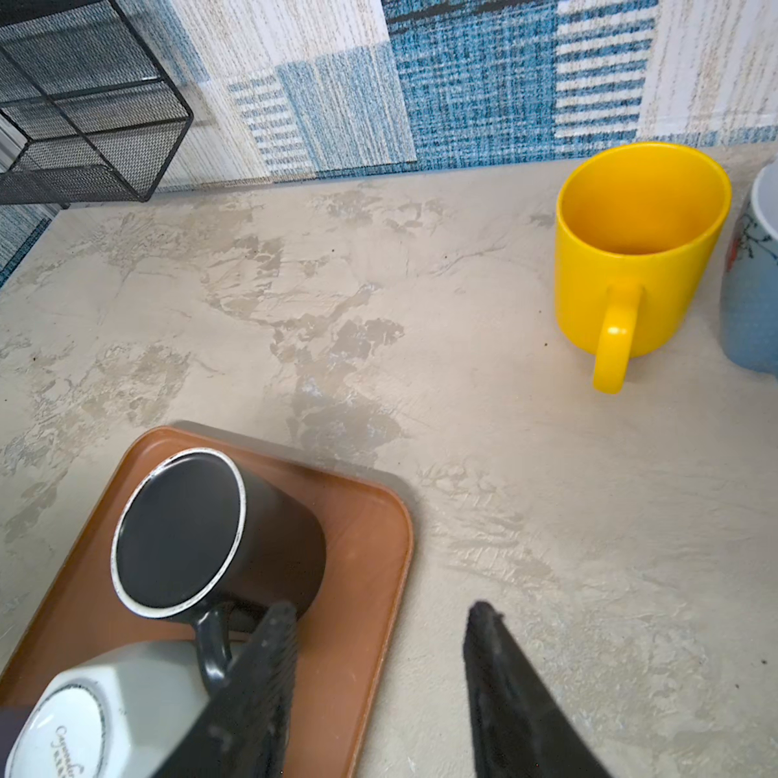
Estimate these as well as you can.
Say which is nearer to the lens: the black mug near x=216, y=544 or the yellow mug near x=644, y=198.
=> The closer one is the black mug.
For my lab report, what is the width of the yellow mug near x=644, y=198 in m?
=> Looks like 0.079 metres.
